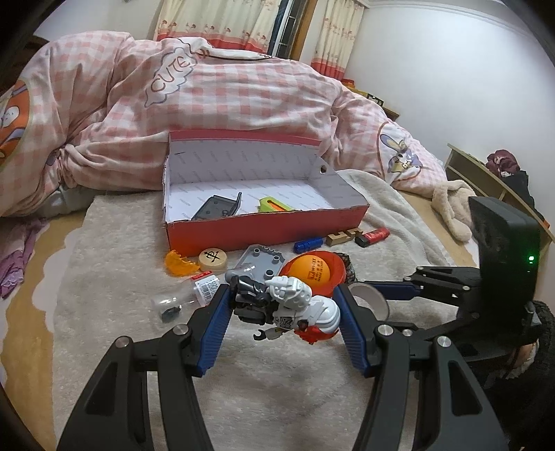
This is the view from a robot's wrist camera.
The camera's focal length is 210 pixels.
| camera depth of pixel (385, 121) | 53 centimeters |
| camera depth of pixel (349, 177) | 47 centimeters |
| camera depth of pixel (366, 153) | 51 centimeters |
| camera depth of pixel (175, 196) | 29 centimeters |
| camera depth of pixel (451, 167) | 120 centimeters |
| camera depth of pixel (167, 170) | 26 centimeters |
